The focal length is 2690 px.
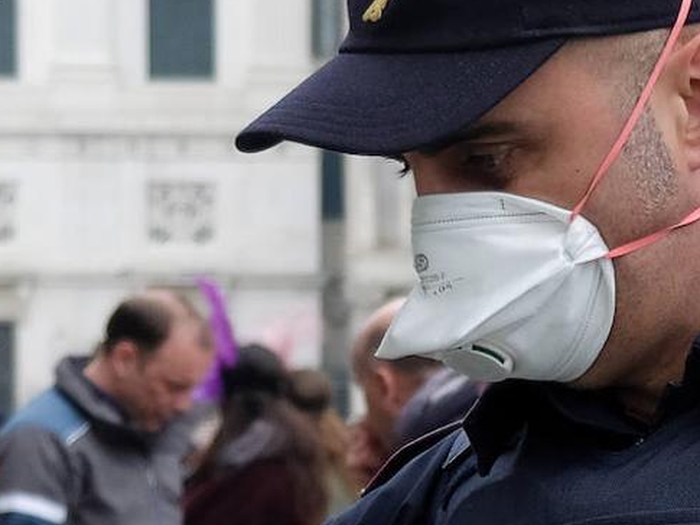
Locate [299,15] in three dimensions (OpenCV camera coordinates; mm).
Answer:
(-637, -3115, 33890)

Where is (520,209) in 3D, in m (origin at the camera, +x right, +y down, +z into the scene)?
(0.16, -0.05, 2.59)

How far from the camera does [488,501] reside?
264 centimetres

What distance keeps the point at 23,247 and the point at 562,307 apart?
3153 centimetres

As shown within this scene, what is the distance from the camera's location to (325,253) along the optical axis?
117ft

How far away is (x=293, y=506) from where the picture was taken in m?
8.04

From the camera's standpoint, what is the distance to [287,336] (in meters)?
13.5

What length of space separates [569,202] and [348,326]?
104 feet

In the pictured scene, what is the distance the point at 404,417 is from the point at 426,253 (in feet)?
12.3

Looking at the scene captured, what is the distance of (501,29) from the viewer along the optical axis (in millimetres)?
2540

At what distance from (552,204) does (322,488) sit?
5.58m

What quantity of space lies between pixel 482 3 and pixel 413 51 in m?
0.09

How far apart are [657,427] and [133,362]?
4.95 meters

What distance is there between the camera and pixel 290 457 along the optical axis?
8013mm

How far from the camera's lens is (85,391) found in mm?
7572

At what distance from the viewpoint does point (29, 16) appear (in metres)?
33.7

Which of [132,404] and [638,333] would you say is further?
[132,404]

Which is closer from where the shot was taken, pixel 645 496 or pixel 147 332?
pixel 645 496

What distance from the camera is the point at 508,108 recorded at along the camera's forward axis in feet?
8.42

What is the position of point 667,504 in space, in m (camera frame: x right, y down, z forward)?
(0.29, 0.22, 2.48)

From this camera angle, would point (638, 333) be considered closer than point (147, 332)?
Yes
